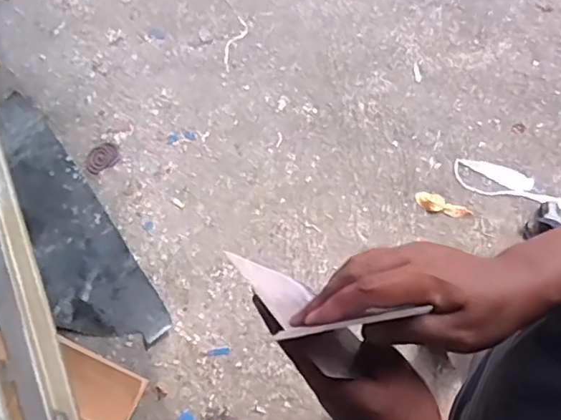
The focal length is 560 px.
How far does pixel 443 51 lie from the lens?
1.767 metres

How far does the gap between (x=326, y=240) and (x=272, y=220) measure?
16.8 cm

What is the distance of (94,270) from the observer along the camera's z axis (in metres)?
1.701

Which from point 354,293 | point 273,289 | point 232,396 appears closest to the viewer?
point 354,293

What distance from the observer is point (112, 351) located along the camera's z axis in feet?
5.263

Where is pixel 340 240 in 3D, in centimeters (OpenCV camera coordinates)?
(18.4, 9.3, 160.3)

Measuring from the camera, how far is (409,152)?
1.659m

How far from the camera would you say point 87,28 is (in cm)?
203.4

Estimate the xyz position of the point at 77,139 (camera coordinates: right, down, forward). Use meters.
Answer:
(-0.605, -0.207, 1.865)

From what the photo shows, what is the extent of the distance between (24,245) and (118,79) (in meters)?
0.891

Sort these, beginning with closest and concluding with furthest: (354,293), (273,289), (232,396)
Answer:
(354,293) < (273,289) < (232,396)

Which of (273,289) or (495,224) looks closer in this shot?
(273,289)

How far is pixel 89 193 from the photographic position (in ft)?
5.891

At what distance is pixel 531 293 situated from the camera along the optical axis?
35.4 cm

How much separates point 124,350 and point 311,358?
1335mm

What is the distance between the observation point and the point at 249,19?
1.916 meters

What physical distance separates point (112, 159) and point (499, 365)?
1.577m

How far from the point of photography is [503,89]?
1688mm

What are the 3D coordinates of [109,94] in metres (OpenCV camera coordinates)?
(-0.521, -0.359, 1.922)

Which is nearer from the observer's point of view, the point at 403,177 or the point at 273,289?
the point at 273,289

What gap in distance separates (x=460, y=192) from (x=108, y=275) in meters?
1.045

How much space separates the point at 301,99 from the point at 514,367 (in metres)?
1.469
